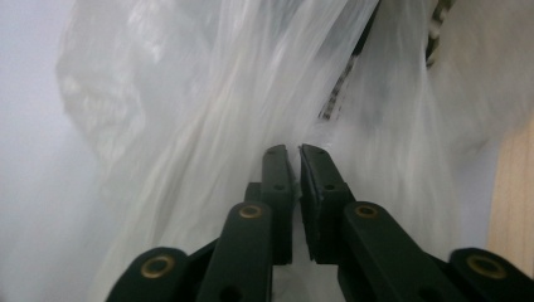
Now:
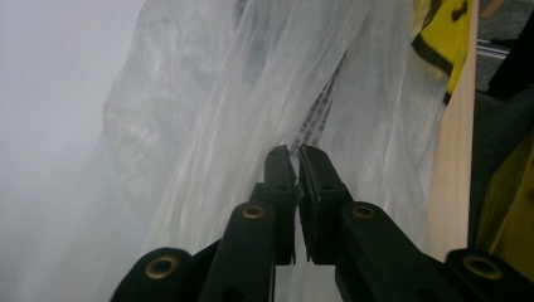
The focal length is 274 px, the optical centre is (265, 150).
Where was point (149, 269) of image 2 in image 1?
on the gripper
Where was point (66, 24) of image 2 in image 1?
out of view
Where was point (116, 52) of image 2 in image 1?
out of view
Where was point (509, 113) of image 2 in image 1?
out of view
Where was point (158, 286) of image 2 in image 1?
on the gripper
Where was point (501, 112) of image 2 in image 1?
out of view
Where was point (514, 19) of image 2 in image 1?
out of view
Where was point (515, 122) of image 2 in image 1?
out of view
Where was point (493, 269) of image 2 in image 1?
on the gripper
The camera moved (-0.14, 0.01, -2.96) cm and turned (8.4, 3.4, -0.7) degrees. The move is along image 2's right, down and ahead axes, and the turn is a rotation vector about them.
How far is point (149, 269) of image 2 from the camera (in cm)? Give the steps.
Match in image 1: it moves with the camera, so can't triangulate
Depth: about 5.5 cm
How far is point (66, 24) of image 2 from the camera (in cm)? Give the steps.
Match in image 1: out of view, so can't triangulate
Depth: about 20.4 cm
